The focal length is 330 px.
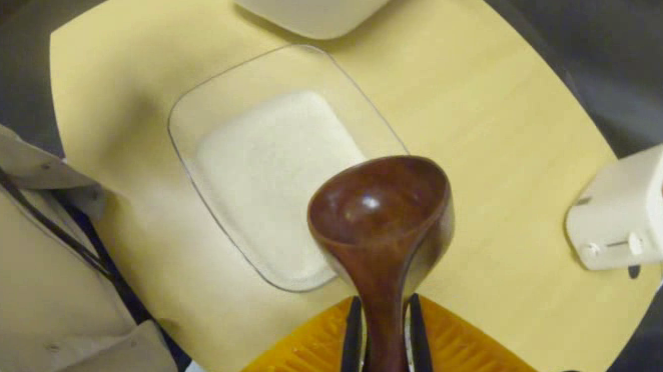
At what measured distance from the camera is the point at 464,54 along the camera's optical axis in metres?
0.445

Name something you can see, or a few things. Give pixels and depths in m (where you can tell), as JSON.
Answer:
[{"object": "rice tray", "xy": [217, 81], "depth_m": 0.369}, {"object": "pale wooden table", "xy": [488, 106], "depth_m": 0.423}, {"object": "empty wooden spoon", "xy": [382, 226]}]

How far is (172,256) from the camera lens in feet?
1.022

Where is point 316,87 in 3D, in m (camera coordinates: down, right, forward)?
(-0.139, -0.021, 0.385)

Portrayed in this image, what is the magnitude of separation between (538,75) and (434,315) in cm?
56.2

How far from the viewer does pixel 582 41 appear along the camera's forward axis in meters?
0.451

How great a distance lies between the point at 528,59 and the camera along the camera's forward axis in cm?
47.4

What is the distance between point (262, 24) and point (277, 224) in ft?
1.039

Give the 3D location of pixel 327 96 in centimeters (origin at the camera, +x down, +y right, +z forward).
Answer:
(-12.5, -0.7, 38.4)

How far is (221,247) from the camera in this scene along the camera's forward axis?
0.323 meters

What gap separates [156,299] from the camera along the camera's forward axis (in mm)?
295

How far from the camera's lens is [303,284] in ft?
1.062

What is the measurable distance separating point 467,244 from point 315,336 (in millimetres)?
304

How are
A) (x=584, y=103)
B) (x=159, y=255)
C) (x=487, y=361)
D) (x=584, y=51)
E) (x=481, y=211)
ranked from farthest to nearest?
(x=584, y=103) > (x=584, y=51) > (x=481, y=211) > (x=159, y=255) > (x=487, y=361)

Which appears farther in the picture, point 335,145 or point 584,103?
point 584,103

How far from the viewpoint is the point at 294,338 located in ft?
0.356

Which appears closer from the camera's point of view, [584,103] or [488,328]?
[488,328]

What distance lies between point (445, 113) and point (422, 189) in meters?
0.291
